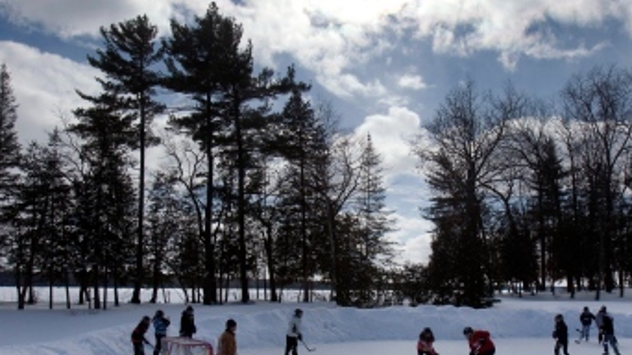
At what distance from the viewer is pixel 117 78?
29278 mm

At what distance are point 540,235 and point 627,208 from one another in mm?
8950

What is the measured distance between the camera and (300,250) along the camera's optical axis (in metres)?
34.7

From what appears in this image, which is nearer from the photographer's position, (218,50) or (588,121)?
(218,50)

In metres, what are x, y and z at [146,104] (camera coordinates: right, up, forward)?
(-9.11, 3.85, 29.36)

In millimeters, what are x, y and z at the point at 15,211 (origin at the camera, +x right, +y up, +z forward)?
(-17866, -2197, 32204)

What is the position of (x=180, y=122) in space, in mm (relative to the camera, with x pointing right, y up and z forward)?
(-7172, 2798, 28533)

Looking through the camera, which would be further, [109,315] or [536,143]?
[536,143]

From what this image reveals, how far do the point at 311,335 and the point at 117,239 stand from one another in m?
13.5

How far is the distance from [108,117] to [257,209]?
34.3 ft

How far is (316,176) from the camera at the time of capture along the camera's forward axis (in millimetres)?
31653

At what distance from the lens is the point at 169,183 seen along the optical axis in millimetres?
35150

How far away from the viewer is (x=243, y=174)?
1139 inches

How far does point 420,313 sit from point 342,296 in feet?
20.3

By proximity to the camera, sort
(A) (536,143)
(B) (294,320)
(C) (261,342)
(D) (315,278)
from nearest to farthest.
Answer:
(B) (294,320)
(C) (261,342)
(D) (315,278)
(A) (536,143)

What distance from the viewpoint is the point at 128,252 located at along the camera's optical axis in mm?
30150

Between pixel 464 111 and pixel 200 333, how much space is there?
85.5 ft

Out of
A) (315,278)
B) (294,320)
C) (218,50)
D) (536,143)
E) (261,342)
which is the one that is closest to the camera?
(294,320)

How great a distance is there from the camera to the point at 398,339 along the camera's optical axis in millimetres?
23074

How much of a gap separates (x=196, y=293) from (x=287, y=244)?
13.2m

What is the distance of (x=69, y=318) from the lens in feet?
76.5

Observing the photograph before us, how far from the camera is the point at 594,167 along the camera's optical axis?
37.4m

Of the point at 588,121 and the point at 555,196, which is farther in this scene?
the point at 555,196
